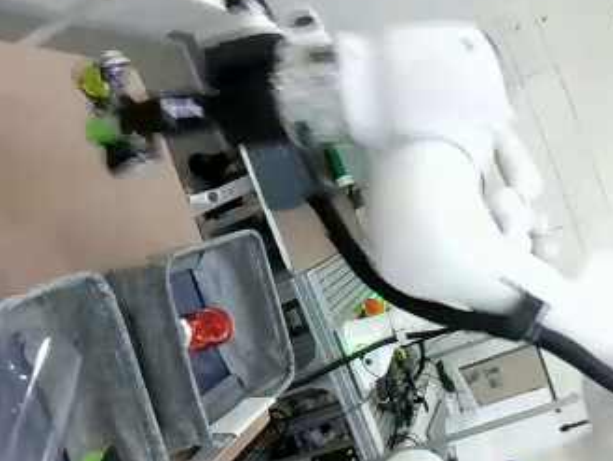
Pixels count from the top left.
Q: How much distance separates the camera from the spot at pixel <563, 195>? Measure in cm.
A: 322 cm
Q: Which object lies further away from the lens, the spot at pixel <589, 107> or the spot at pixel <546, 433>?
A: the spot at pixel <589, 107>
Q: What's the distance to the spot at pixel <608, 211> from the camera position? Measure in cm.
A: 317 cm
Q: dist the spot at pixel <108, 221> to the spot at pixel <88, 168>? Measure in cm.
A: 7 cm
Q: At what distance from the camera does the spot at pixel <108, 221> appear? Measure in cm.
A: 82 cm
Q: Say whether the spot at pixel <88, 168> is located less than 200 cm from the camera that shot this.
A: yes
